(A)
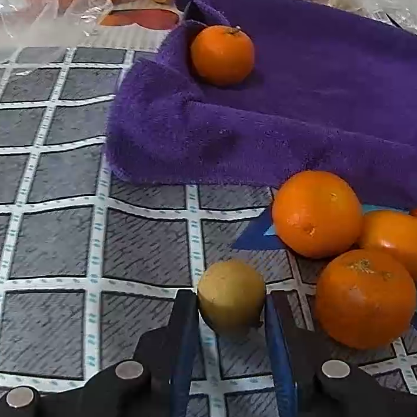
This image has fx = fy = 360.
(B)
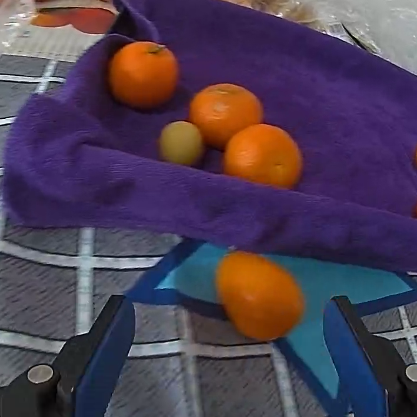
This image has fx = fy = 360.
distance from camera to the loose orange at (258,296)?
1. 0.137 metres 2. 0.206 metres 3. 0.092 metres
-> 1
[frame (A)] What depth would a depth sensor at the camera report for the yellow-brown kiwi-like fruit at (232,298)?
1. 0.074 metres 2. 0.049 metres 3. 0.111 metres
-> 3
